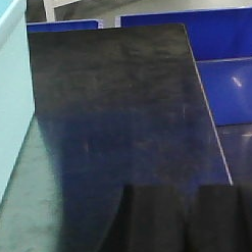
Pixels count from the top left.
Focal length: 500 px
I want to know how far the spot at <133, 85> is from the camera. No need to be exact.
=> Its depth is about 18 in.
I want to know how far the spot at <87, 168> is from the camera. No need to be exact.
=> Its depth is about 14 in.
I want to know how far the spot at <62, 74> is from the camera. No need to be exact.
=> Its depth is about 20 in.
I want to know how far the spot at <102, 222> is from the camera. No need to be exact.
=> Its depth is about 12 in.
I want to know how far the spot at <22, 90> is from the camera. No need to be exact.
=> Its depth is about 16 in.
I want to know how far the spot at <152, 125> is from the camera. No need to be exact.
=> Its depth is about 16 in.
